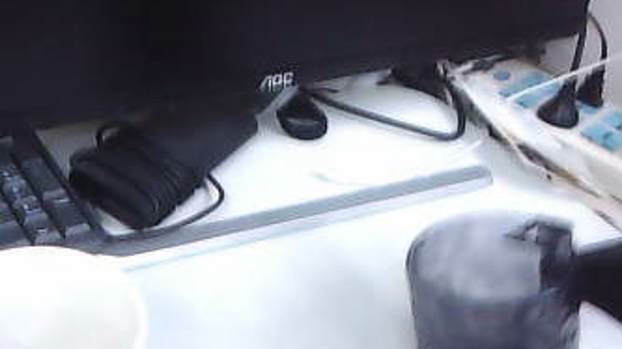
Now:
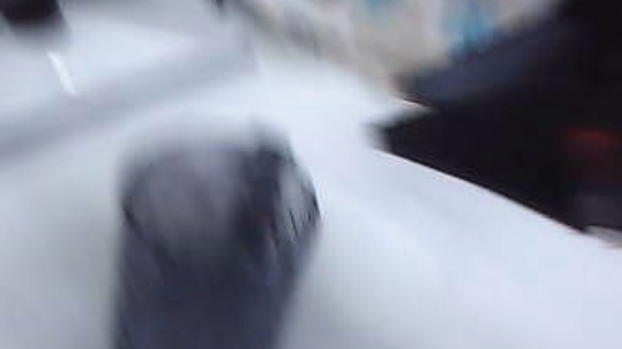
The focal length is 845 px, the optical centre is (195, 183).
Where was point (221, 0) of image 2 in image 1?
[465, 136]
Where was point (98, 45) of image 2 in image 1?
[358, 159]
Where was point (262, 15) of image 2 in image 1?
[504, 151]
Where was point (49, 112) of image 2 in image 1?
[317, 207]
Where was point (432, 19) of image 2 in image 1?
out of view
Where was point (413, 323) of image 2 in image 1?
out of view
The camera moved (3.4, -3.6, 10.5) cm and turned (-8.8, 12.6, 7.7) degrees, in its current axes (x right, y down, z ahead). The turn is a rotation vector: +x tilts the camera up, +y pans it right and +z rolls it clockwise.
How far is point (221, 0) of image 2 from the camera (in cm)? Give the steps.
Match in image 1: (465, 136)
Lens distortion: small
Without the rotation = (465, 136) rotated by (8.8, -12.6, -7.7) degrees = (258, -15)
Disparity in x = 258 - 221 = 37 px
Pixels from centre = 258 - 195 = 63 px
Depth = (focal length * move right - pixels from centre * move ahead) / disparity = (845 * 3.4 - 63 * 10.5) / 37 = (2873 - 661.5) / 37 = 2211.5 / 37 = 59.8 cm
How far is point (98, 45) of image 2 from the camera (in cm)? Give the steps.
Match in image 1: (358, 159)
Lens distortion: small
Without the rotation = (358, 159) rotated by (8.8, -12.6, -7.7) degrees = (158, 20)
Disparity in x = 158 - 98 = 60 px
Pixels from centre = 158 - 195 = -37 px
Depth = (focal length * move right - pixels from centre * move ahead) / disparity = (845 * 3.4 - (-37) * 10.5) / 60 = (2873 - (-388.5)) / 60 = 3261.5 / 60 = 54.4 cm
